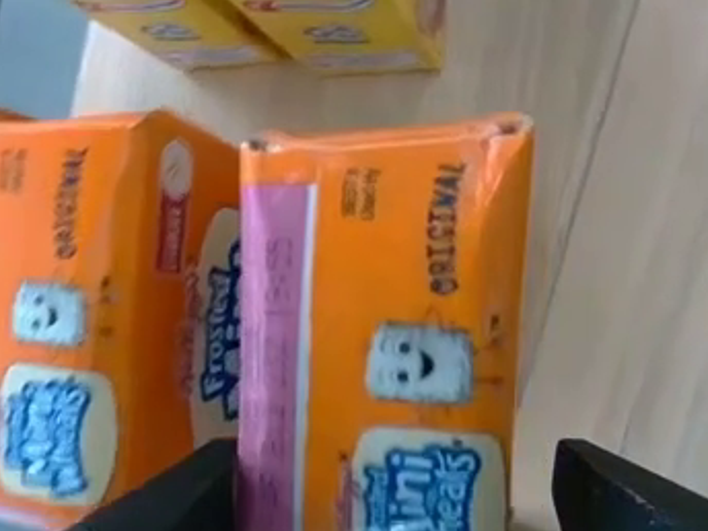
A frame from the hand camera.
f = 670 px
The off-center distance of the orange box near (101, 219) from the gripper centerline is 4.7 centimetres left.
